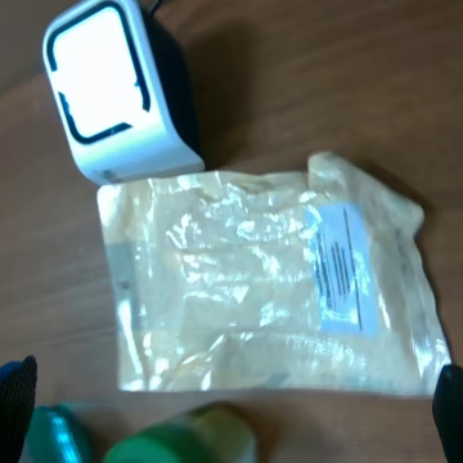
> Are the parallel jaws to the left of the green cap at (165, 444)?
No
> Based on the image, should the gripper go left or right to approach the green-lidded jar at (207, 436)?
Left
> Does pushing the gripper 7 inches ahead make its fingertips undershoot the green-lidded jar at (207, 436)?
No
